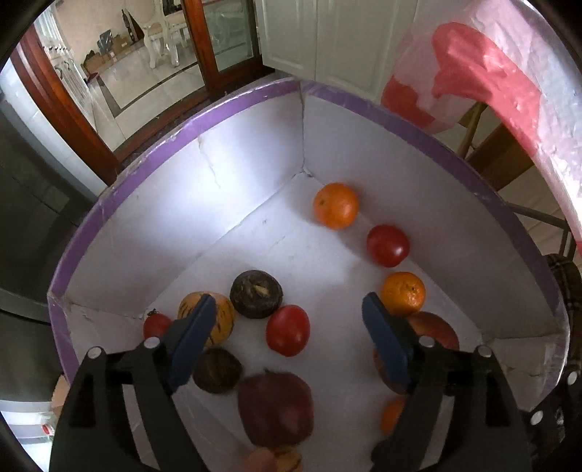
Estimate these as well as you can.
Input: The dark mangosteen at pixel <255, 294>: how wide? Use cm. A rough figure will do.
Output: Roughly 4 centimetres.
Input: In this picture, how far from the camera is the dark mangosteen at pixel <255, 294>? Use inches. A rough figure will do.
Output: Roughly 6 inches.
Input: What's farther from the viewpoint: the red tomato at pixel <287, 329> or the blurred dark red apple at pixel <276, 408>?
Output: The red tomato.
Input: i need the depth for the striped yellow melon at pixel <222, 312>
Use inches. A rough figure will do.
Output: Roughly 6 inches.
